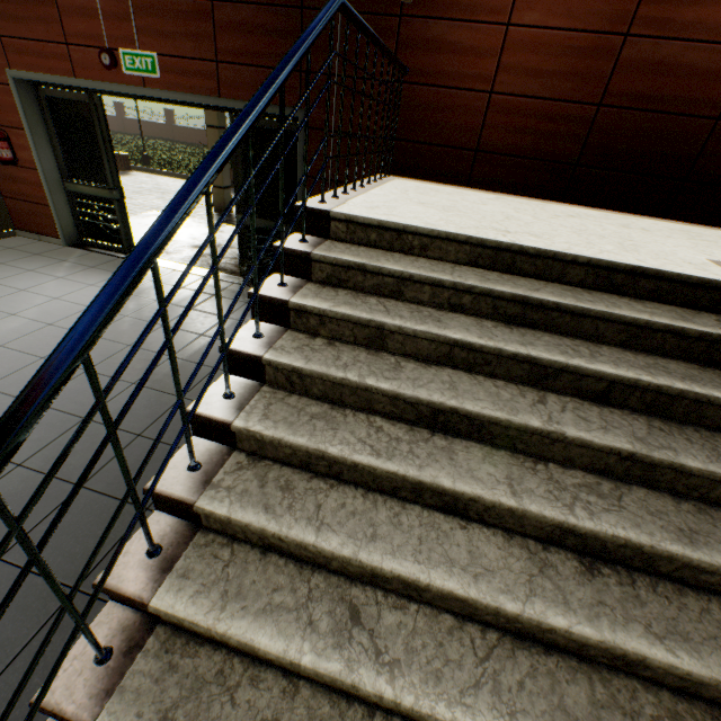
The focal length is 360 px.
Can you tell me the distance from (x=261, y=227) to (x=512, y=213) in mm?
3422

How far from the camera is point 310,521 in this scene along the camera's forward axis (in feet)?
4.64

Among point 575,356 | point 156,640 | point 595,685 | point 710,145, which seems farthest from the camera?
point 710,145

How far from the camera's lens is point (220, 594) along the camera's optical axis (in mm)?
1320

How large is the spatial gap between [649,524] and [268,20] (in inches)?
203

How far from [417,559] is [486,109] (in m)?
4.12

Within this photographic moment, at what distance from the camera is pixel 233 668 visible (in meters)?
1.29

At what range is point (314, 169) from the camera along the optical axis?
170 inches

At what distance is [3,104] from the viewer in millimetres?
4930

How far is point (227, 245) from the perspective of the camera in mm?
1402

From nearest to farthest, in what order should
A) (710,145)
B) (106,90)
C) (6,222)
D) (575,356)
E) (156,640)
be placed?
(156,640)
(575,356)
(710,145)
(106,90)
(6,222)

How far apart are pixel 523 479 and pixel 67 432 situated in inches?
124

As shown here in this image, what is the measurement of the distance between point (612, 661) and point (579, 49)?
4.46 m

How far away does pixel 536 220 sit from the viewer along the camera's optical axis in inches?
107

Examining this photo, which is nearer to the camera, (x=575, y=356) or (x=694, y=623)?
(x=694, y=623)

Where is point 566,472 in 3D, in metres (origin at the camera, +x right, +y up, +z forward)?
(0.88, -0.48, 1.55)

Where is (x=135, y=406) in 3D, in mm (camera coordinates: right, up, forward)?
(-1900, -386, 3047)

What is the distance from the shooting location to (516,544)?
1432mm

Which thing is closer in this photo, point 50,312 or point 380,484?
point 380,484

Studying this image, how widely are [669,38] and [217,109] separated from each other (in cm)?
464

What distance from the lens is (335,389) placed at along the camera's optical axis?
1718 millimetres

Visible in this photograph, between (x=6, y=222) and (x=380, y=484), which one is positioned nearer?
(x=380, y=484)

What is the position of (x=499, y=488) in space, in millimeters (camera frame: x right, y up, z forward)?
(554, -509, 1436)
